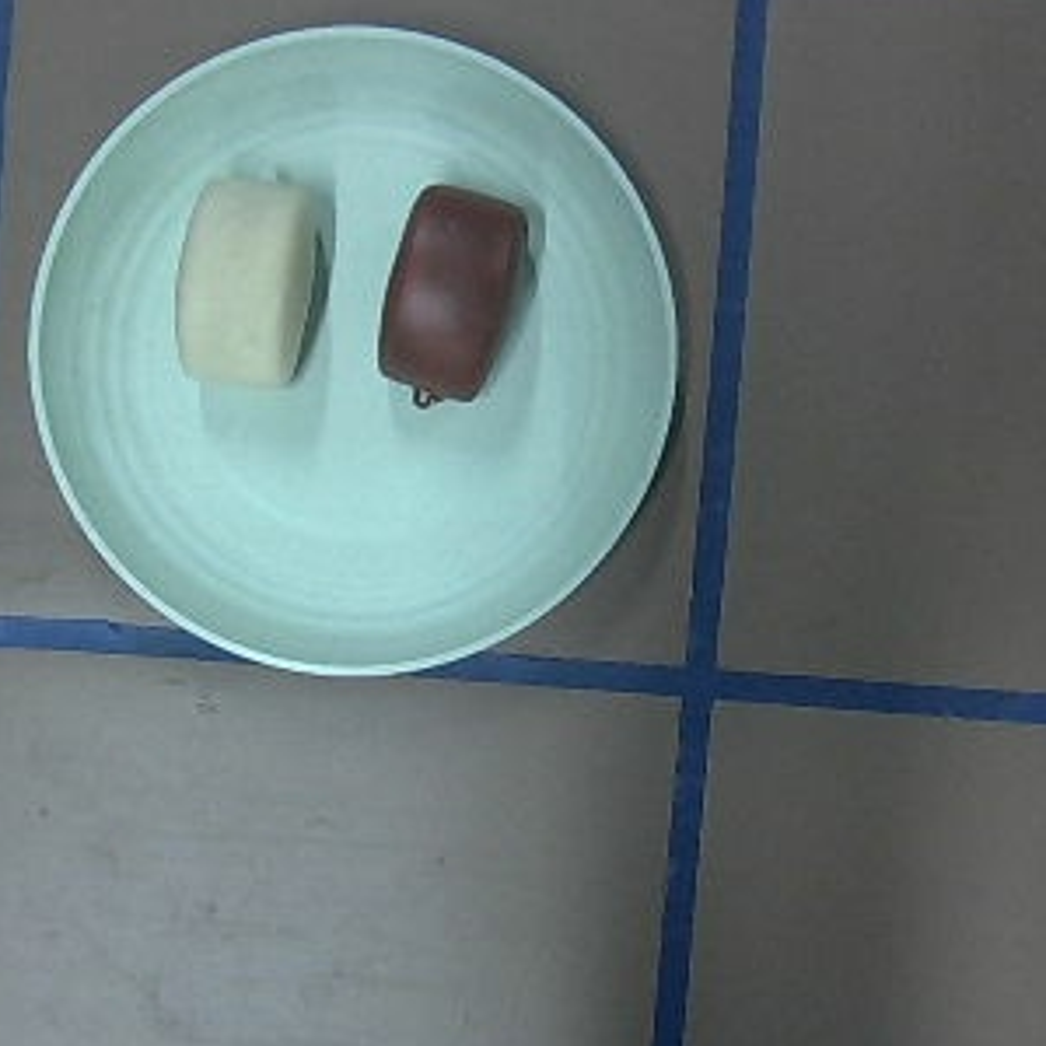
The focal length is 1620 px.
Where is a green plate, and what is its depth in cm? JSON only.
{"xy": [323, 526], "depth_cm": 52.4}
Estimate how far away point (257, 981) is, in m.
0.532
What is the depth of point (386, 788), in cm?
53.0
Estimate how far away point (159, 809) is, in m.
0.530
